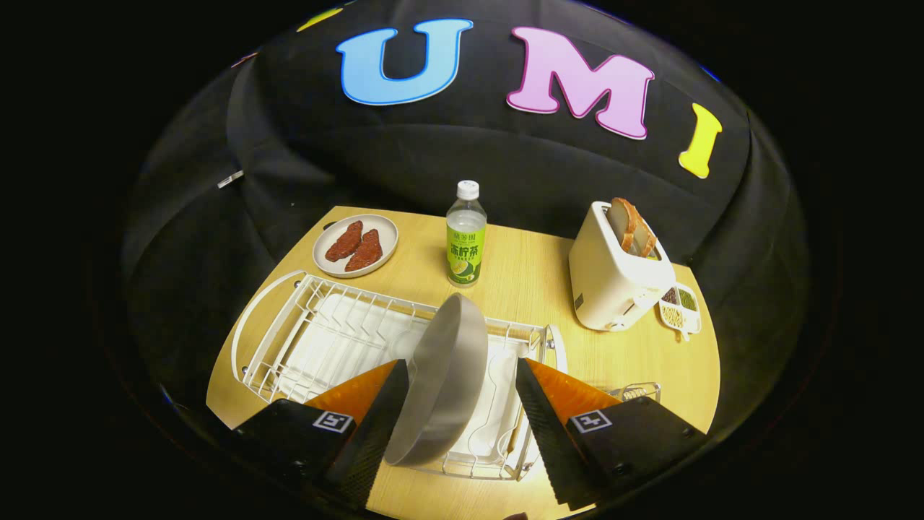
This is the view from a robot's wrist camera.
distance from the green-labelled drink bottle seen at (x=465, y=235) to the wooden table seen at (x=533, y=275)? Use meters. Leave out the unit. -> 0.192
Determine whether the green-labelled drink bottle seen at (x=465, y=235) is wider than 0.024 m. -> yes
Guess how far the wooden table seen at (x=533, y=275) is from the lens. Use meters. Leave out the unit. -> 0.447
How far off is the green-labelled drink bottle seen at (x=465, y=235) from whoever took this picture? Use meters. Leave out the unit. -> 0.322
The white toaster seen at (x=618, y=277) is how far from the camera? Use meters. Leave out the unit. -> 0.270
